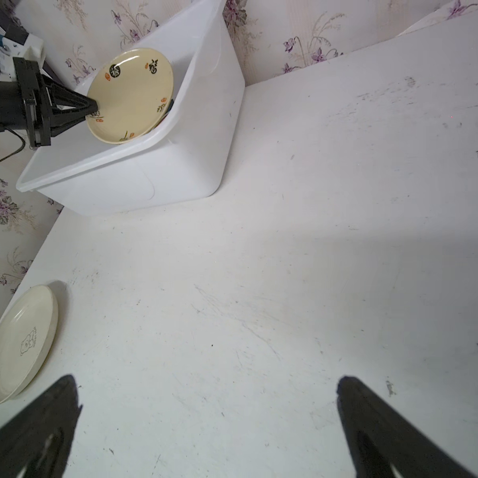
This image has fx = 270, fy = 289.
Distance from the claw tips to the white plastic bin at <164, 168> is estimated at 316 millimeters.
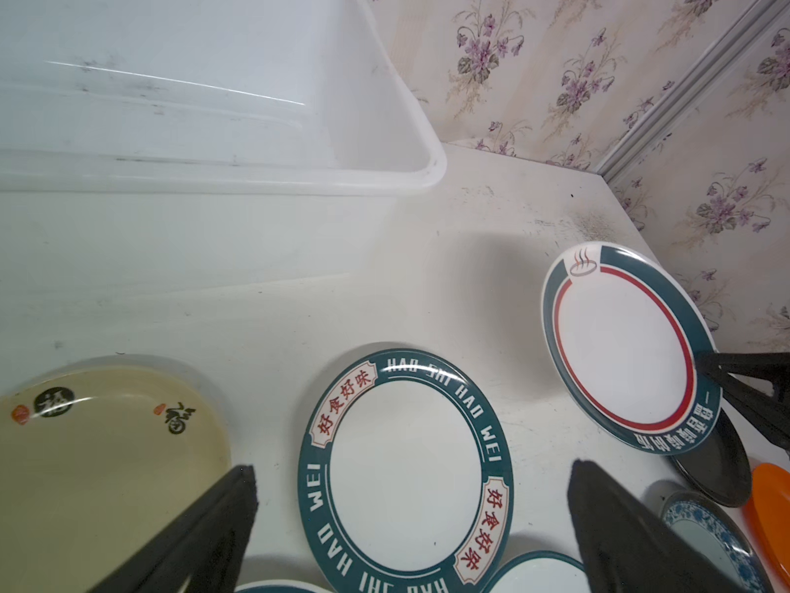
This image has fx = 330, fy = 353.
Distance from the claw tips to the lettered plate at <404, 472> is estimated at 194 millimeters.
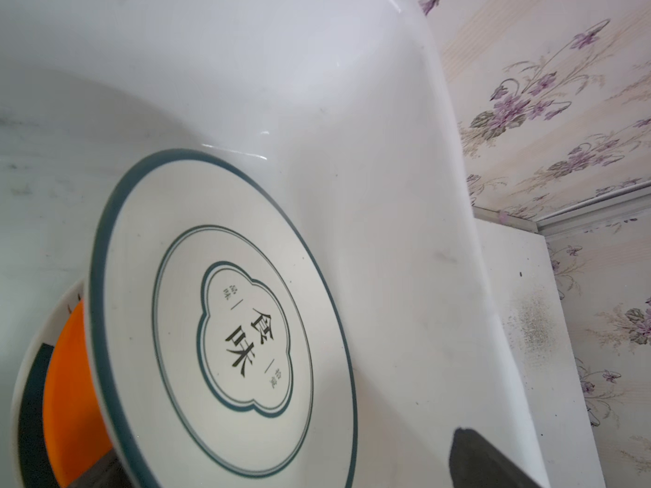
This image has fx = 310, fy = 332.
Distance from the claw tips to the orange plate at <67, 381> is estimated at 111 millimeters.
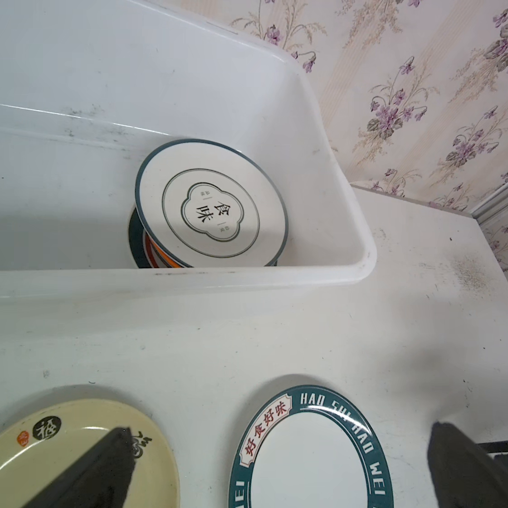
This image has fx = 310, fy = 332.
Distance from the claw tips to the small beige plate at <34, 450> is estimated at 242 millimeters.
